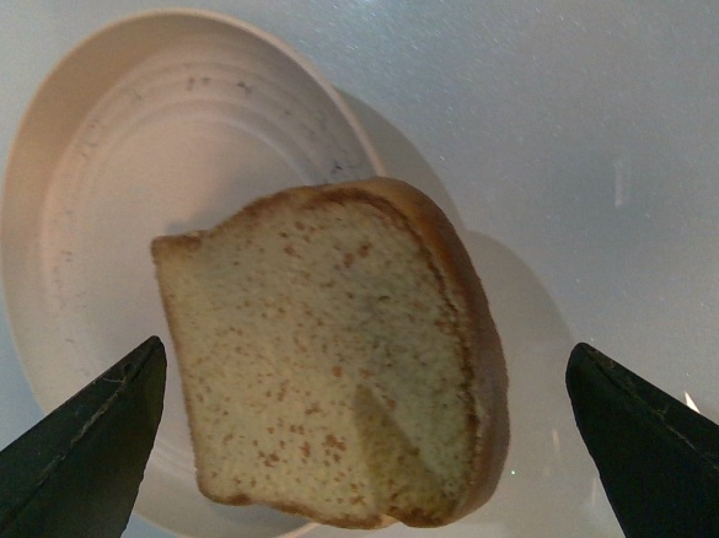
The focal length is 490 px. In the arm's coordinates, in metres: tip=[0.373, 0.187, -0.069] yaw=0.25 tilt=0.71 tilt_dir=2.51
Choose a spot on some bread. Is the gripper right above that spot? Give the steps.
Bread: pixel (326, 378)
Going straight down, the gripper lands at: (407, 337)
Error right in the image: about -0.028 m
Error up in the image: about -0.017 m
Image right, in the arm's axes = (cos(yaw), sin(yaw)) = (cos(0.25), sin(0.25)) = (0.969, 0.247)
Image up, in the arm's axes = (-sin(yaw), cos(yaw)) = (-0.247, 0.969)
Move = error right * image right + error up * image up = -0.028 * (0.969, 0.247) + (-0.017) * (-0.247, 0.969) = (-0.023, -0.023) m
Target = tip + move = (0.373, 0.187) + (-0.023, -0.023) = (0.350, 0.164) m
Length of the move = sqrt((-0.023)^2 + (-0.023)^2) = 0.033 m
Lined up (within 0.02 m)? 0.033 >= 0.02, so no
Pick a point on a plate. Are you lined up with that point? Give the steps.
Plate: pixel (116, 194)
Going straight down, the gripper lands at: (407, 337)
Error right in the image: about -0.160 m
Error up in the image: about 0.046 m
Image right, in the arm's axes = (cos(yaw), sin(yaw)) = (cos(0.25), sin(0.25)) = (0.969, 0.247)
Image up, in the arm's axes = (-sin(yaw), cos(yaw)) = (-0.247, 0.969)
Move = error right * image right + error up * image up = -0.160 * (0.969, 0.247) + 0.046 * (-0.247, 0.969) = (-0.166, 0.005) m
Target = tip + move = (0.373, 0.187) + (-0.166, 0.005) = (0.207, 0.192) m
Length of the move = sqrt((-0.166)^2 + 0.005^2) = 0.166 m
Lined up (within 0.02 m)? 0.166 >= 0.02, so no
